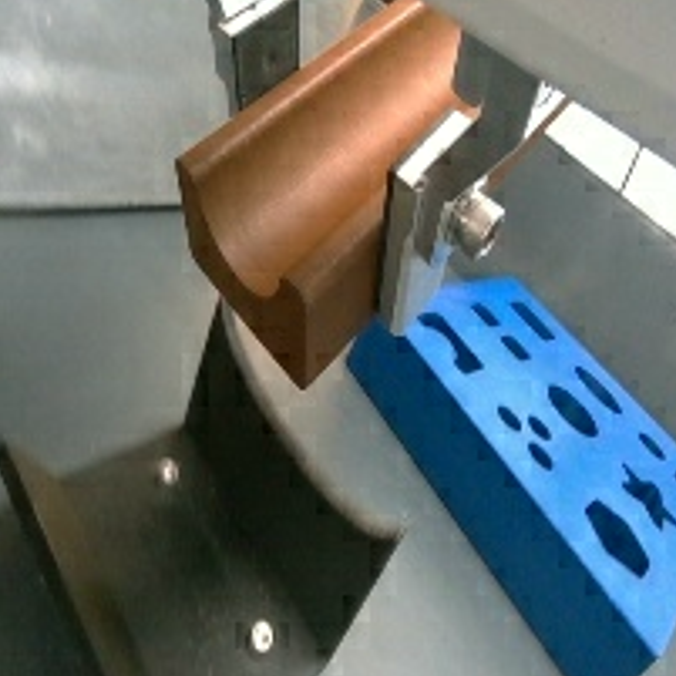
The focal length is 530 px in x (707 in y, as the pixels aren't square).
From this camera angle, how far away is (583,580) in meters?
0.299

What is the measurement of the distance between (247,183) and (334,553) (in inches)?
5.35

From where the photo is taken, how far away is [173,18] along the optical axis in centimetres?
43.9

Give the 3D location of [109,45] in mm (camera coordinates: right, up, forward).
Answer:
(-177, 170, 391)

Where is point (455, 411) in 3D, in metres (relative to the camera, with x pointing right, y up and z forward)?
(0.076, -0.036, 0.345)

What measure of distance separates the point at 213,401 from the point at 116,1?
0.283 meters

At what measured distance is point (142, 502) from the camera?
0.797ft

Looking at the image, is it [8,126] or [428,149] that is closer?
[428,149]

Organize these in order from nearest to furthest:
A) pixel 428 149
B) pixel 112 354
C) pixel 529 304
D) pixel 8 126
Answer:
pixel 428 149 → pixel 112 354 → pixel 8 126 → pixel 529 304

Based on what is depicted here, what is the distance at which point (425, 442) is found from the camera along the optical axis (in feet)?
1.190

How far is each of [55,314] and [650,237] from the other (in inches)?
21.09

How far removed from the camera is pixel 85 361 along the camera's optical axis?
0.949ft

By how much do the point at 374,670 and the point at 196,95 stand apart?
1.215ft

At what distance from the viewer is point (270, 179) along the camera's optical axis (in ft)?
0.466

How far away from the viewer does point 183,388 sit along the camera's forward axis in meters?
0.312

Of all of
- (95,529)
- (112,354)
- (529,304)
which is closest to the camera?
(95,529)

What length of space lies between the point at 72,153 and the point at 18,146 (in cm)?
3.6

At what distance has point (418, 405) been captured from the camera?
365mm

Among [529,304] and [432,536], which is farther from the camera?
[529,304]

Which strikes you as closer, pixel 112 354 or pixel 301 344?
pixel 301 344

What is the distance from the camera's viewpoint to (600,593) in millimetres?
293

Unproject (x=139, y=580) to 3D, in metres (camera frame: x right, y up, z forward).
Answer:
(-0.085, -0.078, 0.220)

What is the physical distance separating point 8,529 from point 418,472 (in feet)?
0.811
